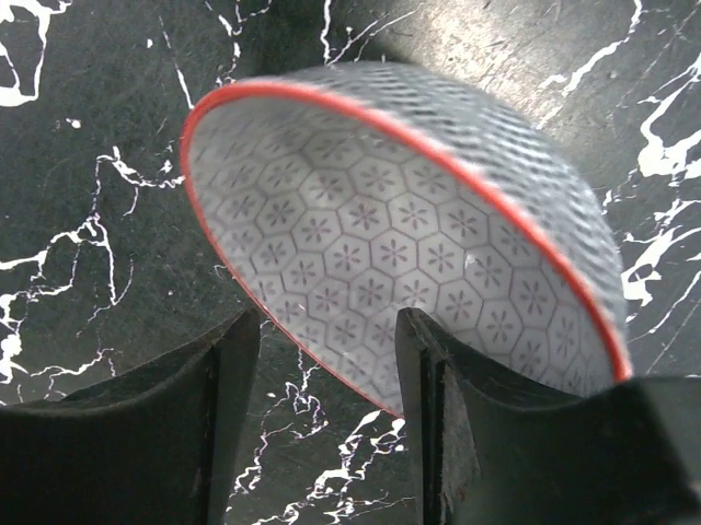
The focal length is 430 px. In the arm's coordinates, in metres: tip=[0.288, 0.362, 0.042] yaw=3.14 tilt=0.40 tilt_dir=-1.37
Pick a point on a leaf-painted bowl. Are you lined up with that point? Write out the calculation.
Leaf-painted bowl: pixel (364, 190)
Where the gripper would land: (333, 286)
Error right in the picture: about 0.011 m
Error up in the picture: about 0.039 m
Picture right, in the arm's axes = (cos(yaw), sin(yaw)) = (cos(3.14), sin(3.14)) = (-1.000, 0.002)
Picture up, in the arm's axes = (-sin(yaw), cos(yaw)) = (-0.002, -1.000)
Move = error right * picture right + error up * picture up = 0.011 * (-1.000, 0.002) + 0.039 * (-0.002, -1.000) = (-0.011, -0.039) m
Goal = tip + move = (0.288, 0.362) + (-0.011, -0.039) = (0.277, 0.323) m
Length of the move = sqrt((-0.011)^2 + (-0.039)^2) = 0.041 m
Lined up (within 0.02 m)? 0.041 >= 0.02, so no
